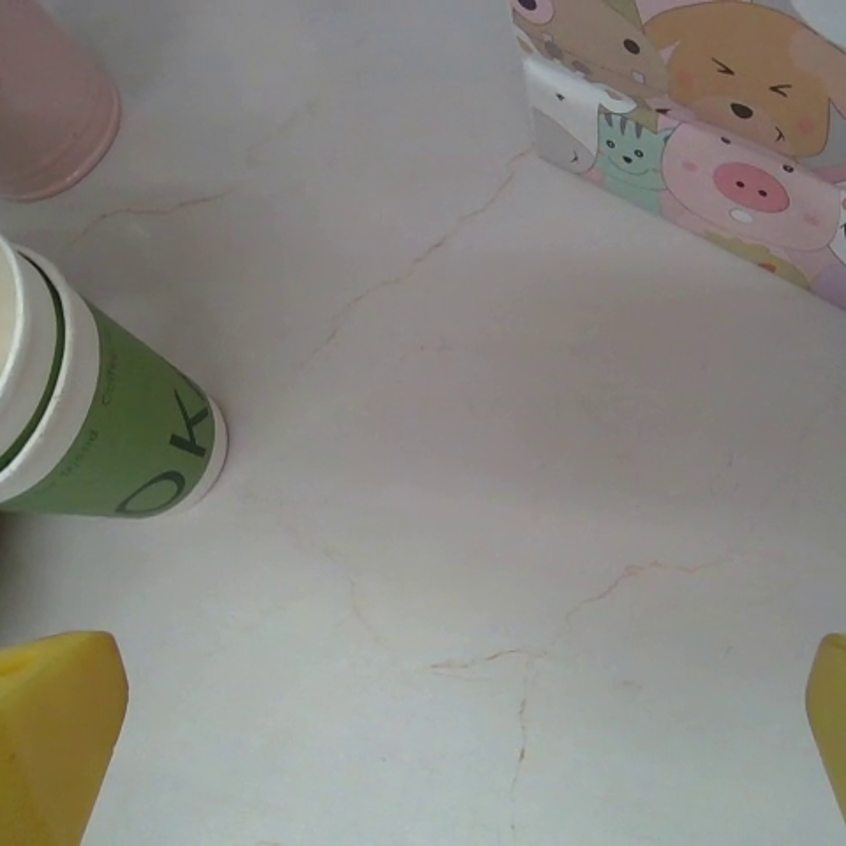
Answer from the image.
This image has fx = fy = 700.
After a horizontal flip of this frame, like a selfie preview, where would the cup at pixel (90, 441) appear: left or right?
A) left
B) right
B
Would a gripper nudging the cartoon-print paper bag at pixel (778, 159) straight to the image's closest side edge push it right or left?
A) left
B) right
B
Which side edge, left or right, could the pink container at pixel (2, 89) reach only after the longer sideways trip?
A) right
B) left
A
